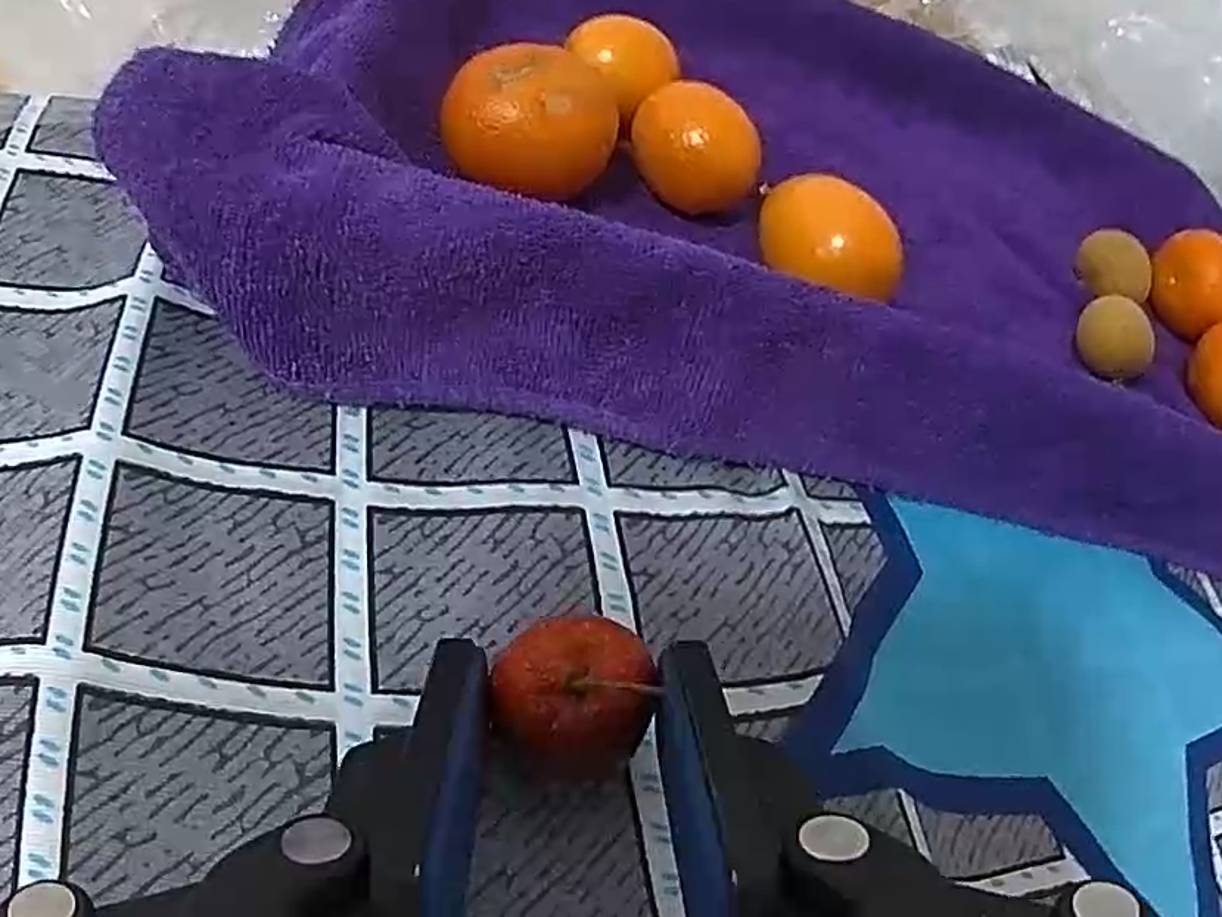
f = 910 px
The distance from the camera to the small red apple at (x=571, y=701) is 0.111 meters.
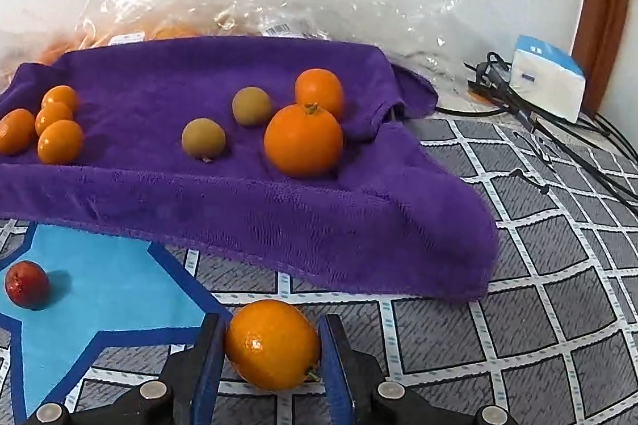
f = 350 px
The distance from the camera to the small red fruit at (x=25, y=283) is 0.134 meters.
